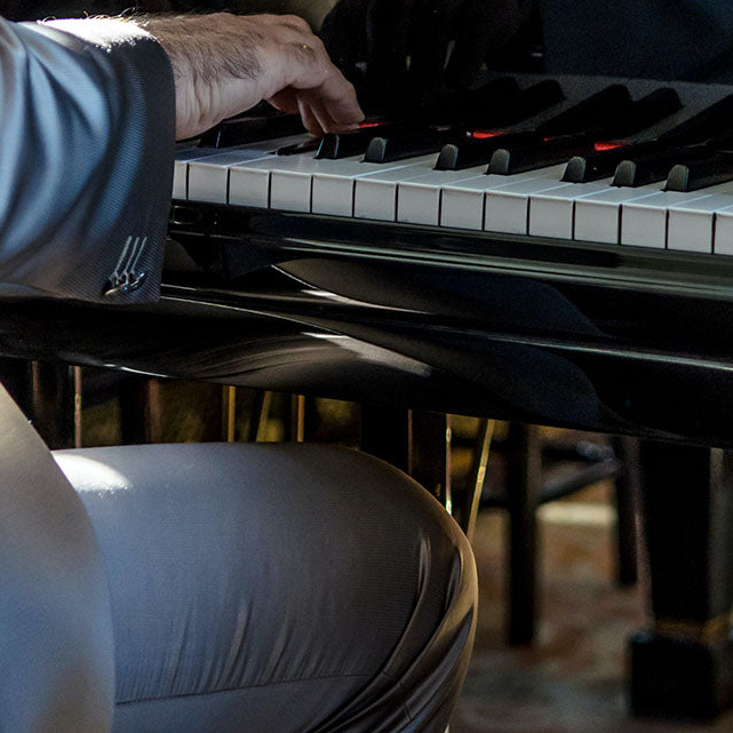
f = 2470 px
Input: From the camera, how far is the black piano key near [616, 135]? Measure in centimeters.
Output: 115.1cm
